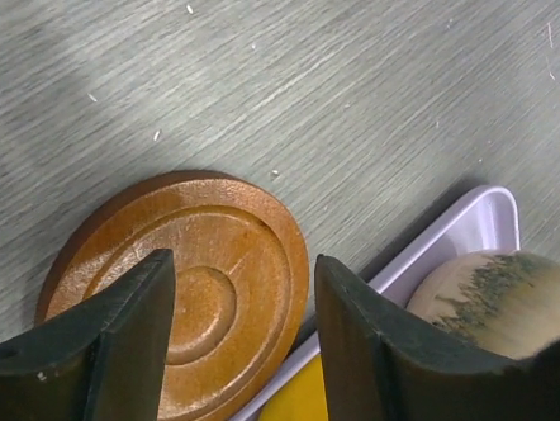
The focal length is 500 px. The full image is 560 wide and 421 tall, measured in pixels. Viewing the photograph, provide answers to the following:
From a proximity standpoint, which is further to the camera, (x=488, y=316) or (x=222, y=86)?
(x=488, y=316)

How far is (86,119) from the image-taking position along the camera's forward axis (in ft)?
0.488

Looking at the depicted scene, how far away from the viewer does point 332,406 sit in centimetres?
11.5

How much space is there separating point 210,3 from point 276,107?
0.046 metres

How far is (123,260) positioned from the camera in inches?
6.26

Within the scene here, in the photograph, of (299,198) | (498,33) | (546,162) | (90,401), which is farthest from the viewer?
(546,162)

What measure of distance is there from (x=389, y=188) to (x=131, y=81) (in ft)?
0.461

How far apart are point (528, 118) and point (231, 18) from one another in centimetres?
22.0

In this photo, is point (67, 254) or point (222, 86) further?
point (222, 86)

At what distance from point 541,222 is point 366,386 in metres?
0.328

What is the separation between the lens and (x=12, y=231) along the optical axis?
144mm

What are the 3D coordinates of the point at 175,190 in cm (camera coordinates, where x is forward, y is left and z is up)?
(16.3, 3.5, 0.7)

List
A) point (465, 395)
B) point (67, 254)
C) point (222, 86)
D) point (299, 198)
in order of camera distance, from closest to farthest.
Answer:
point (465, 395), point (67, 254), point (222, 86), point (299, 198)

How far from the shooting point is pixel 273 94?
189mm

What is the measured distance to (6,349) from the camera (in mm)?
73

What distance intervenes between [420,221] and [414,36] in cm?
9.6

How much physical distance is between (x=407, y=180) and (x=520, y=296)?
0.242 feet

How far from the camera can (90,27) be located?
0.142m

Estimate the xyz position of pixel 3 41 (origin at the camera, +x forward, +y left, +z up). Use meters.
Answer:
(0.129, 0.075, 0.046)

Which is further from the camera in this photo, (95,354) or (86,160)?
(86,160)

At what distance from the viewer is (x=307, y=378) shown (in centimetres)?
22.0

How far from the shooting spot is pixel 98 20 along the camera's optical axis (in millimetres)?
142

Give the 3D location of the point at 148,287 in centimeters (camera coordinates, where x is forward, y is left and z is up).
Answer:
(11.0, 3.0, -1.7)
